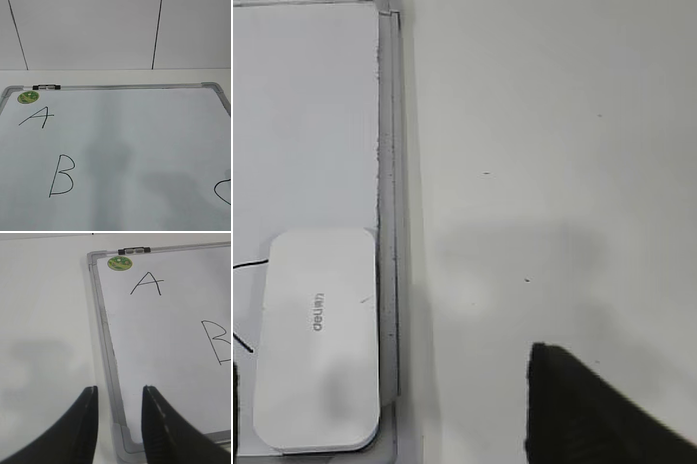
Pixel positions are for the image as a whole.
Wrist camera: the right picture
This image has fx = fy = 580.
Operator: Ignore everything else; how wide is the white eraser seen at (321,341) in mm?
Robot: 61
